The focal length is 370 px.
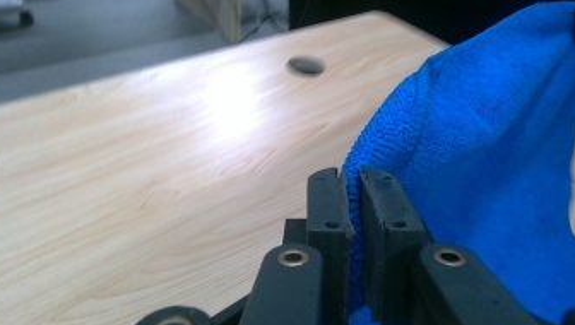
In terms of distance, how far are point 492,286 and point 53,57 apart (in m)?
1.734

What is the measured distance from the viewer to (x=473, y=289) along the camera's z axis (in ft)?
0.192

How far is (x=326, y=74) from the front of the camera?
0.472m

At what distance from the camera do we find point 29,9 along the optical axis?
67.61 inches

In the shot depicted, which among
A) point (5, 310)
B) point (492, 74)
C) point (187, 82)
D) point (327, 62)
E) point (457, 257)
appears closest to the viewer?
point (457, 257)

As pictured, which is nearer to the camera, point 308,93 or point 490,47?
point 490,47

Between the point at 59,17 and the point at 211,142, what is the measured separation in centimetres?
173.6

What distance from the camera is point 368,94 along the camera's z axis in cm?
44.8

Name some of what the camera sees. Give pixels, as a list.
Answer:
- blue cloth [497, 170]

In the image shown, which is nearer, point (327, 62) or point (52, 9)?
point (327, 62)

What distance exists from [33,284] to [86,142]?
0.137m

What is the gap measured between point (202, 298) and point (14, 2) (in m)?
1.795

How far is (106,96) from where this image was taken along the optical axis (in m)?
0.390

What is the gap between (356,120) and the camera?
1.338 feet

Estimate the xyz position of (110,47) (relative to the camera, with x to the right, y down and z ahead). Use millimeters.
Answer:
(-716, -468, 1574)

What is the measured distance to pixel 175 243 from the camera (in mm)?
271

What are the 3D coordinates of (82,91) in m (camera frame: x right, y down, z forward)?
(-0.207, -0.072, 0.393)

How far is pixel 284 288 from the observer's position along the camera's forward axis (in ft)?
0.208
